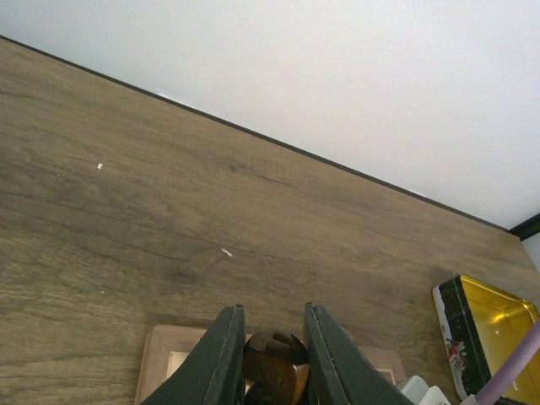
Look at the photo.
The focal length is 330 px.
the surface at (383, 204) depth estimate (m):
0.615
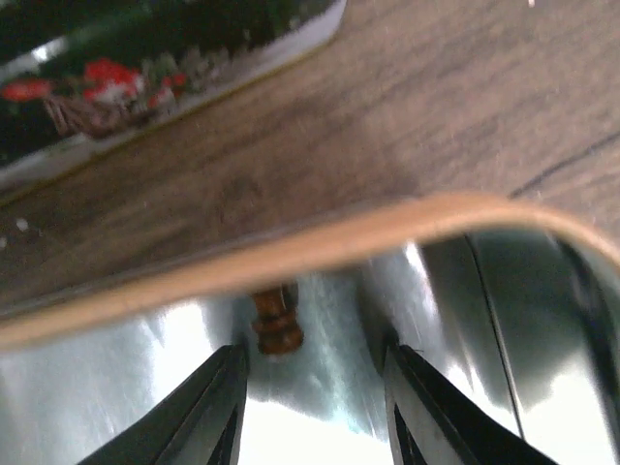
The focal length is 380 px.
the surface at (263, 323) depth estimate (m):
0.097
